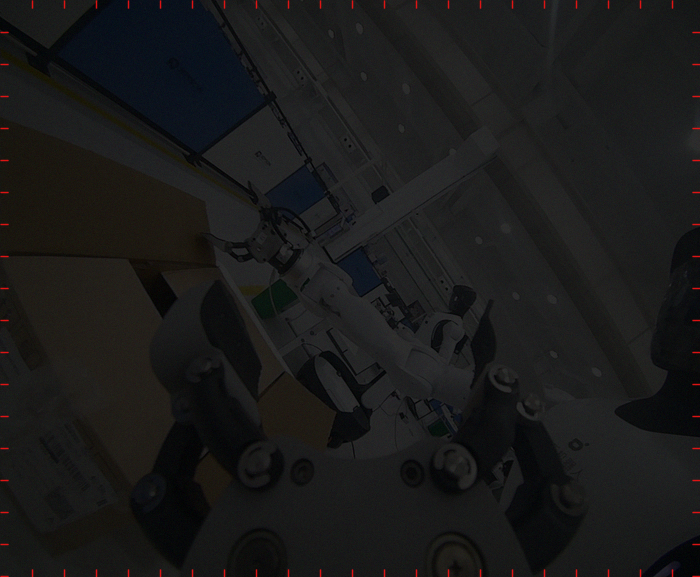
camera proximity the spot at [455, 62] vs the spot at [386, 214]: the spot at [455, 62]
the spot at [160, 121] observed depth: 7.1 ft
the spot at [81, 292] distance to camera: 0.7 ft
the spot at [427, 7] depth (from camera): 12.6 ft
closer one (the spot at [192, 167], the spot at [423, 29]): the spot at [192, 167]
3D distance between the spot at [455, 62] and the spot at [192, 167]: 13.6 ft
